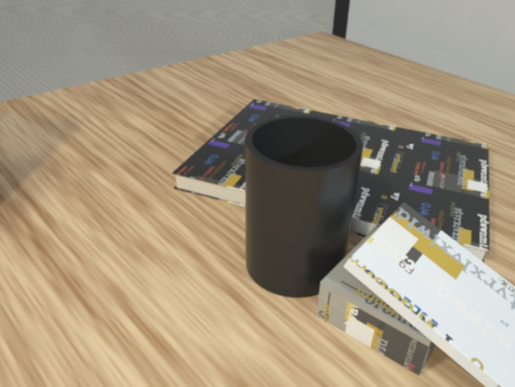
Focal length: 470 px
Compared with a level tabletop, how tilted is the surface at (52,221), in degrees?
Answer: 0°.
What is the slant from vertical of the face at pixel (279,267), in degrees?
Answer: 0°.
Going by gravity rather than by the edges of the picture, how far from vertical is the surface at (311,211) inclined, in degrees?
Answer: 0°.
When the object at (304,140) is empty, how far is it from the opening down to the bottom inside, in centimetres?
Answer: 8.5 cm.
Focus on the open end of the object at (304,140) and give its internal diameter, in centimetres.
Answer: 5.9 cm.
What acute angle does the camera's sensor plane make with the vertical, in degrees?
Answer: 34°.
